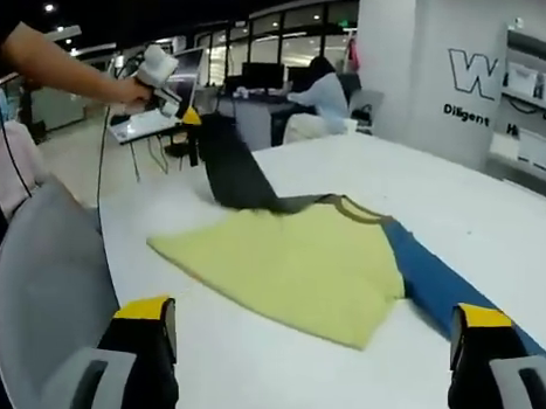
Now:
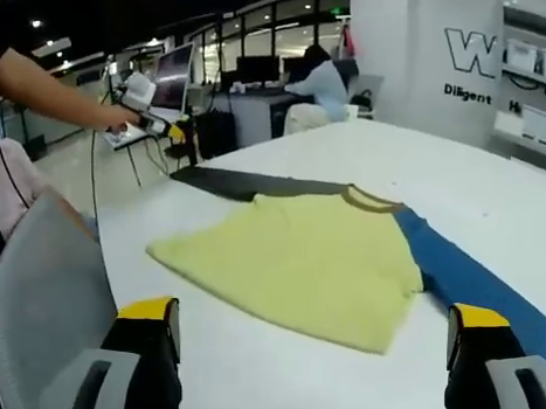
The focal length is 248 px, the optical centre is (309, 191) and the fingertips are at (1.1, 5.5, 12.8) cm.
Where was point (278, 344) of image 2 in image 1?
[269, 336]
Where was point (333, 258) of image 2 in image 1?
[323, 262]
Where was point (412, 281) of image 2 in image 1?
[394, 287]
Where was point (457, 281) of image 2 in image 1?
[437, 290]
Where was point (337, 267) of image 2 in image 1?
[326, 270]
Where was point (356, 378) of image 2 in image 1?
[338, 370]
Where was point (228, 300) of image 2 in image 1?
[223, 293]
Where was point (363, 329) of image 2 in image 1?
[347, 328]
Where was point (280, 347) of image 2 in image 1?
[270, 339]
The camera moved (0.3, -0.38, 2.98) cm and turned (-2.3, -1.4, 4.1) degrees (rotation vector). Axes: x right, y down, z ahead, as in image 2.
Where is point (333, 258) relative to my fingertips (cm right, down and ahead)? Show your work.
Match in image 1: (323, 262)
Lens distortion: small
Corrected for the turn = (323, 262) rotated by (2.3, 1.4, -4.1) degrees = (334, 250)
Disparity in y = 250 - 258 = -8 px, too small to triangulate
Depth ≈ 34.6 cm
Right of the camera ≈ 3.5 cm
Down from the camera ≈ 9.6 cm
Offset = (right, down, depth) - fingertips = (3.5, 9.6, 34.6) - (1.1, 5.5, 12.8) = (2.4, 4.1, 21.8) cm
If I closed now, would that point be between the fingertips? no
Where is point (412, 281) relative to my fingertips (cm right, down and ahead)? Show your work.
Match in image 1: (394, 287)
Lens distortion: significant, but it mostly cancels in the depth
Corrected for the turn = (394, 287) rotated by (2.3, 1.4, -4.1) degrees = (406, 270)
Disparity in y = 270 - 281 = -11 px
Pixels from centre = 270 - 191 = 79 px
Depth = (focal length · move down - pixels from centre · move ahead) / disparity = (248 · (-0.38) - 79 · 2.98) / (-11) = (-94.24 - 235.42) / (-11) = -329.66 / (-11) = 30.0 cm
Right of the camera ≈ 13.8 cm
Down from the camera ≈ 12.0 cm
Offset = (right, down, depth) - fingertips = (13.8, 12.0, 30.0) - (1.1, 5.5, 12.8) = (12.7, 6.5, 17.2) cm
If I closed now, would that point be between the fingertips? no
